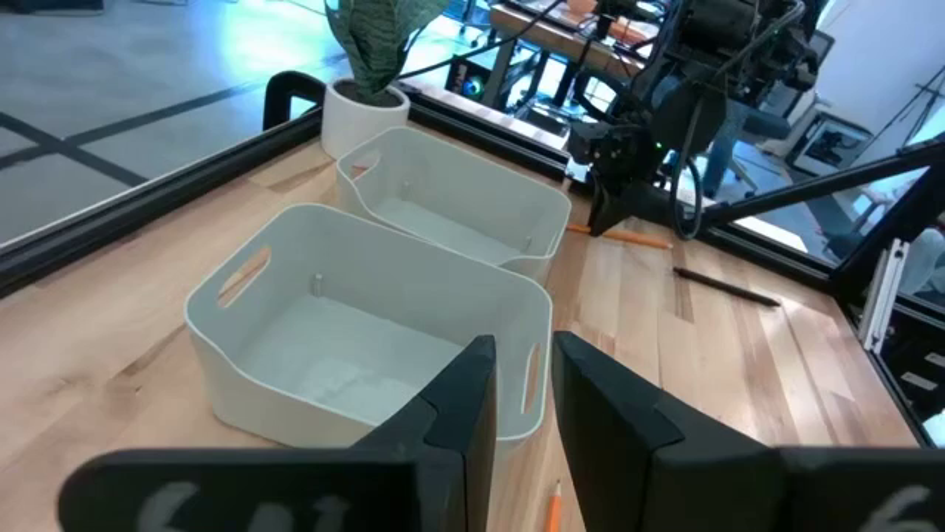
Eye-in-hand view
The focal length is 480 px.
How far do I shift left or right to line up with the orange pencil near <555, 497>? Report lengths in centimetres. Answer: Estimate: 4.0 centimeters to the right.
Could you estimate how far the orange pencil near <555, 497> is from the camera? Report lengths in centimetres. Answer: 30.6 centimeters.
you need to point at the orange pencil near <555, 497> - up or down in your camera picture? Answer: Nudge it down.
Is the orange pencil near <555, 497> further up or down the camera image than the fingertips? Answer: In the camera image, the orange pencil near <555, 497> appears further down.
